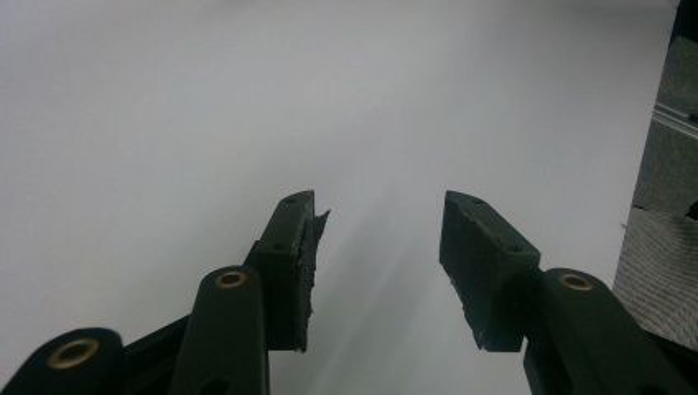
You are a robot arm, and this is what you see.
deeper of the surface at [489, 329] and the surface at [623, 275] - The surface at [623, 275]
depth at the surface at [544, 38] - 25.9 centimeters
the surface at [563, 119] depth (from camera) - 22.1 centimeters
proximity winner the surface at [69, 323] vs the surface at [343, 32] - The surface at [69, 323]
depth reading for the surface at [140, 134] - 19.4 centimeters
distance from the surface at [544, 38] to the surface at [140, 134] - 27.8 centimeters
